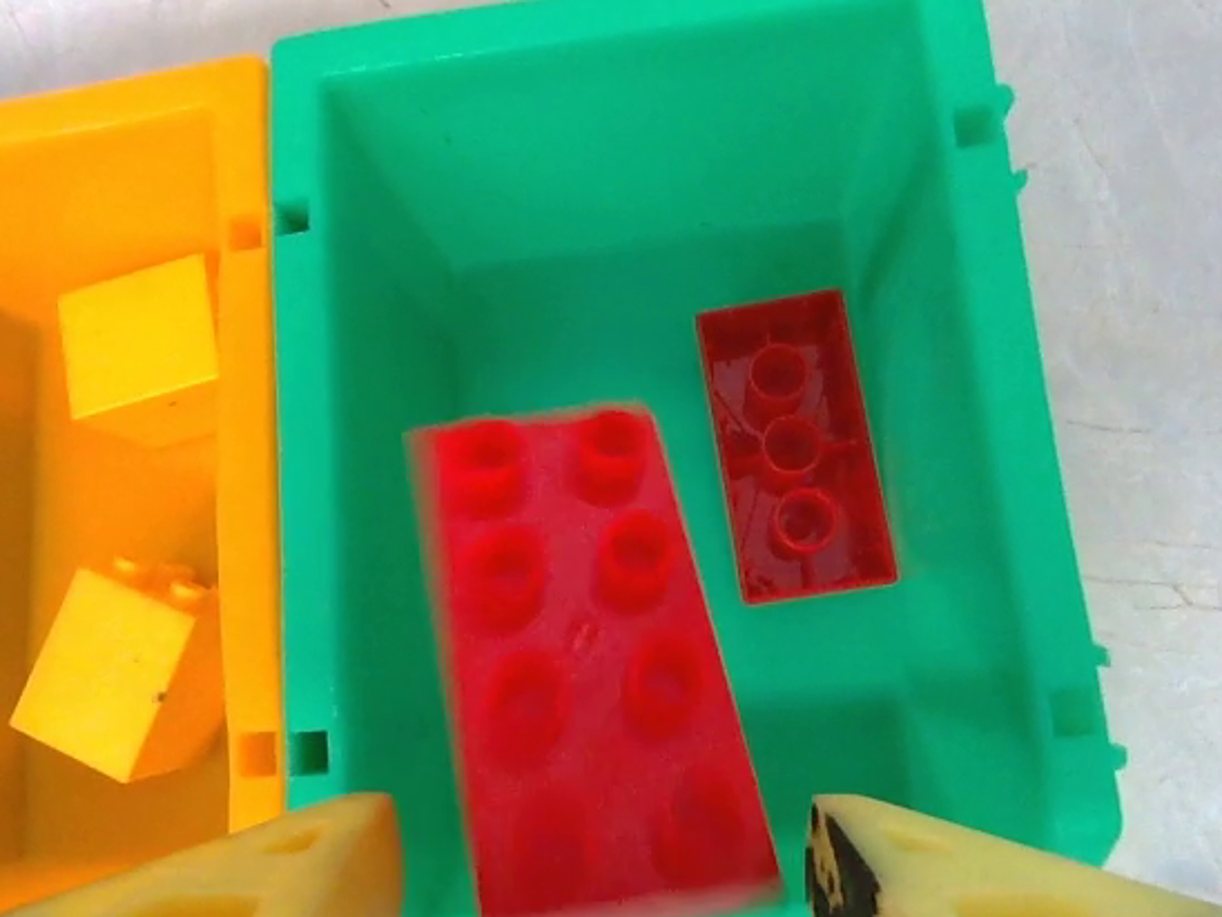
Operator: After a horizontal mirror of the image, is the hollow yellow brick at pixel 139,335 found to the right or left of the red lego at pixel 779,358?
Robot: right
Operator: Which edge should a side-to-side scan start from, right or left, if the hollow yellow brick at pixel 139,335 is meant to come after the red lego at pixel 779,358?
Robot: right
